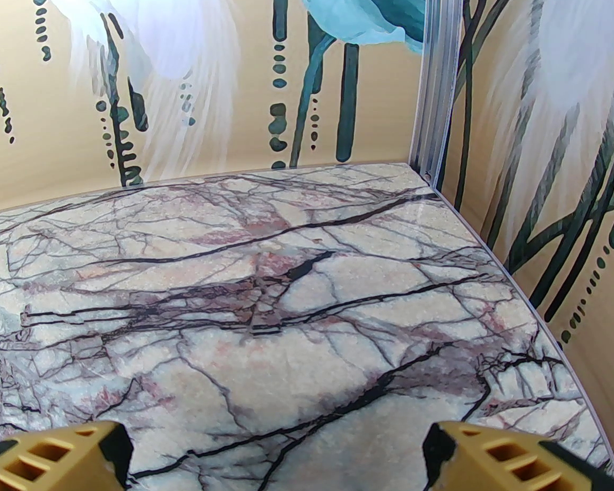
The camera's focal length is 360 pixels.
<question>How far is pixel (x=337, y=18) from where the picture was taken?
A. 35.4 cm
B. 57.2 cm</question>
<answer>A.</answer>
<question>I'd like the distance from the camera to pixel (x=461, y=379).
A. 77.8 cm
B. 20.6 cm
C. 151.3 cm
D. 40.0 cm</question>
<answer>B.</answer>
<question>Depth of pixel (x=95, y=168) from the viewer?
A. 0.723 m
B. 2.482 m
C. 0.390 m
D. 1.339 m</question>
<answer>C.</answer>
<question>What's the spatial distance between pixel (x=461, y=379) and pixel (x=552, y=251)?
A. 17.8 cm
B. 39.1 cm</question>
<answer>A.</answer>
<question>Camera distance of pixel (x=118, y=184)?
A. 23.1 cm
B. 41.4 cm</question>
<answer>B.</answer>
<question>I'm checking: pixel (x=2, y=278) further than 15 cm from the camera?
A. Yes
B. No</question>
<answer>A.</answer>
